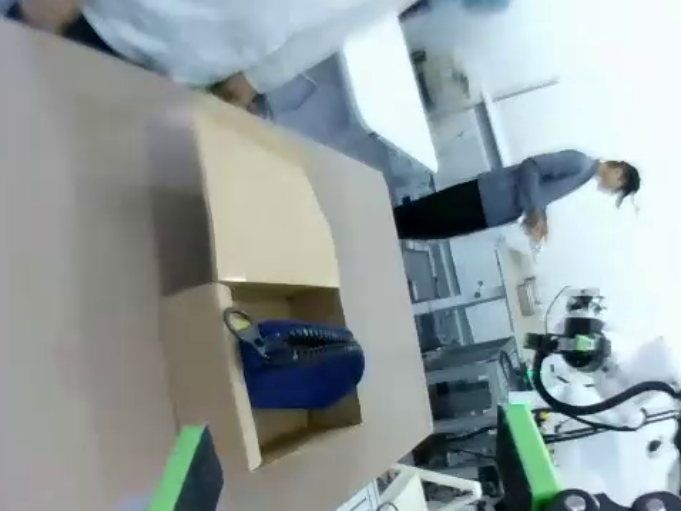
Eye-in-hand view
- What depth would a depth sensor at the camera report for pixel (567, 125) (centimeters)? Roughly is fine.
= 379
- What depth would a depth sensor at the camera report for pixel (274, 355) (centimeters)? Roughly is fine.
= 47
- What depth would a depth sensor at the camera report for pixel (183, 252) (centimeters)? Roughly is fine.
= 55
- What depth would a depth sensor at the camera report for pixel (577, 202) (centimeters)? Roughly is fine.
= 381
- What depth would a depth sensor at the camera report for pixel (165, 101) (centimeters)? Roughly is fine.
= 58
